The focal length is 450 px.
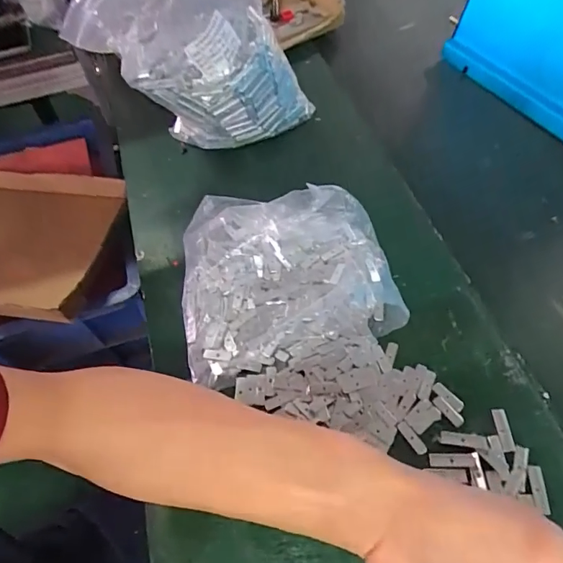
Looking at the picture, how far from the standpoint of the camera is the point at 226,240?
41.8 centimetres

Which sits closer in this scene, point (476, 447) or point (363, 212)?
point (476, 447)

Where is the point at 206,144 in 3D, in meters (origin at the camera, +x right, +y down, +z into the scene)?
(-0.081, -0.148, 0.483)

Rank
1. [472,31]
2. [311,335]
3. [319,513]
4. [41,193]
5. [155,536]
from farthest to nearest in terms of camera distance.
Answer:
[41,193] → [472,31] → [311,335] → [155,536] → [319,513]

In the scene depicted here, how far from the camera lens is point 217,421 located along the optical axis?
26.8 cm

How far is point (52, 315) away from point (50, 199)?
0.211 m

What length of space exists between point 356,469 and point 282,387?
129 millimetres

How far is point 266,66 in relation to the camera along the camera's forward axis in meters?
0.405

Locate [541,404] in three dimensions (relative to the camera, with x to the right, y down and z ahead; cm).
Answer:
(19.4, 9.2, 33.2)

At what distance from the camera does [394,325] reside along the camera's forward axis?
361 mm

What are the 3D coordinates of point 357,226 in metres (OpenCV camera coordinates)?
(0.071, -0.052, 0.420)

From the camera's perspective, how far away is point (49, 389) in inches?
11.92

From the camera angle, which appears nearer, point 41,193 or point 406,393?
point 406,393

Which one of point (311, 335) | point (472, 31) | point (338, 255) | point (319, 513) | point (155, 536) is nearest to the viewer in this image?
point (319, 513)

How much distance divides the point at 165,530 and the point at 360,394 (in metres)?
0.168

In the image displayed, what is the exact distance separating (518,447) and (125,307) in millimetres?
461

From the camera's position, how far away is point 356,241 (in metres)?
0.424

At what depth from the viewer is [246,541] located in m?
0.299

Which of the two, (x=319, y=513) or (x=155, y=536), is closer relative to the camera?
(x=319, y=513)

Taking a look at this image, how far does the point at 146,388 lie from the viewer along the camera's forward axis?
30.0 centimetres

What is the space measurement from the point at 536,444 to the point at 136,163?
455mm

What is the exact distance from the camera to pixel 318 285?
15.54 inches

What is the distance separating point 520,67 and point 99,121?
60.9cm
